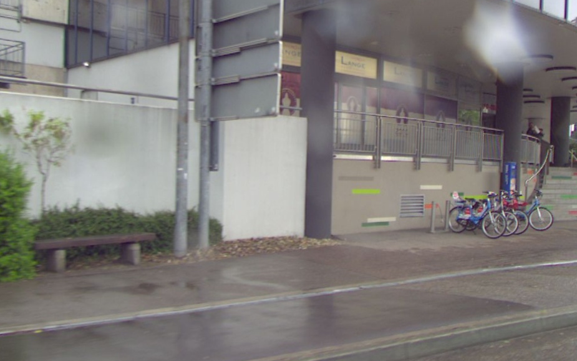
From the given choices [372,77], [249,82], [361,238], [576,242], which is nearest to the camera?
[249,82]

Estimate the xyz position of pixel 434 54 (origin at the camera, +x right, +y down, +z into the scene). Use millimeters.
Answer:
(4439, -3719, 19285)

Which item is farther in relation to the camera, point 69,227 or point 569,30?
point 569,30

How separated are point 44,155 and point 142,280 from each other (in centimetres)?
326

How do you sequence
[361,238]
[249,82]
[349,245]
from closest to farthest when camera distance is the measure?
1. [249,82]
2. [349,245]
3. [361,238]

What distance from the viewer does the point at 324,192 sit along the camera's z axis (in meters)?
14.0

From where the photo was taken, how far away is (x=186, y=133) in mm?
12268

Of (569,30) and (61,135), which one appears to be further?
(569,30)

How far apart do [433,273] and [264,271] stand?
272 centimetres

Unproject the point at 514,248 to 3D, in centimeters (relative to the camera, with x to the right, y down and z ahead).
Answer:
(473, 138, 1331)

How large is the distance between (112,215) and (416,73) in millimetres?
12699

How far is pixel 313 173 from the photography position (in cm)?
1394

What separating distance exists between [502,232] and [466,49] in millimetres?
5858

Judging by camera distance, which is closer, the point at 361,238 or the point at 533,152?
the point at 361,238

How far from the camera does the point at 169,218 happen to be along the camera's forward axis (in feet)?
37.7

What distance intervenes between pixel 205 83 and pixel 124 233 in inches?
125

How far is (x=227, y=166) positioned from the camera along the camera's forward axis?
12.4m

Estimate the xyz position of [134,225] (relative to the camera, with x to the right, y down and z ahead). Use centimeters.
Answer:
(-276, 78, 1093)

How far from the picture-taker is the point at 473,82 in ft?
77.8

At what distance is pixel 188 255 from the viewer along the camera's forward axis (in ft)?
35.5

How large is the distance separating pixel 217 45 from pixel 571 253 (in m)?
8.21

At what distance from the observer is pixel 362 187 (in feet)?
50.4

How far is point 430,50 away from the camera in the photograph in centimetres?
1869
